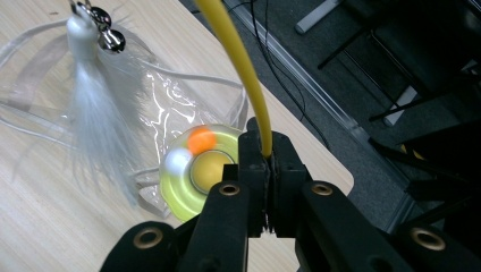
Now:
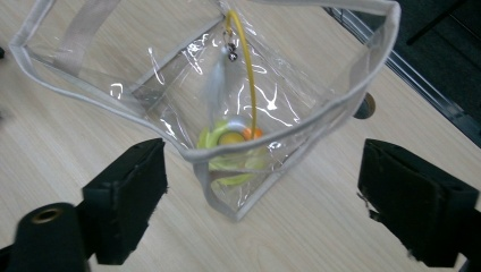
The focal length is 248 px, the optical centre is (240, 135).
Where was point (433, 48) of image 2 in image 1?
[337, 73]
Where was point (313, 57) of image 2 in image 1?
[224, 91]
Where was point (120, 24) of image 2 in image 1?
[62, 59]
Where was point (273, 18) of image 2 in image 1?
[194, 60]
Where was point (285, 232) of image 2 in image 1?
hidden
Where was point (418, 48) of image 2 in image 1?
[325, 72]
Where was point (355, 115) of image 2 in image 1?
hidden
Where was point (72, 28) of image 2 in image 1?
[23, 74]
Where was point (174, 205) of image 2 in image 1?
[111, 210]
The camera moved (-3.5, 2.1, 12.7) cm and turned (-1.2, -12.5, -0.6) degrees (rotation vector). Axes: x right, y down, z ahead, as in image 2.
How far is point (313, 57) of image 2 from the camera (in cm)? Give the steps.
Same point in image 1: (224, 91)
Lens distortion: small
Corrected for the turn = (224, 91) rotated by (1.2, 12.5, 0.6) degrees = (279, 85)
Shift in x = 279 - 313 = -34 px
Pixels from centre = 279 - 240 = 39 px
Depth = (focal length × move right - pixels from centre × move ahead) / shift = (248 × (-3.5) - 39 × 12.7) / (-34) = (-868 - 495.3) / (-34) = -1363.3 / (-34) = 40.1 cm
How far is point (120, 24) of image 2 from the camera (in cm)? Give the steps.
Same point in image 1: (62, 59)
Lens distortion: small
Corrected for the turn = (62, 59) rotated by (1.2, 12.5, 0.6) degrees = (134, 61)
Shift in y = 61 - 24 = 37 px
Pixels from centre = 61 - 135 = -74 px
Depth = (focal length × move down - pixels from centre × move ahead) / shift = (248 × 2.1 - (-74) × 12.7) / 37 = (520.8 - (-939.8)) / 37 = 1460.6 / 37 = 39.5 cm
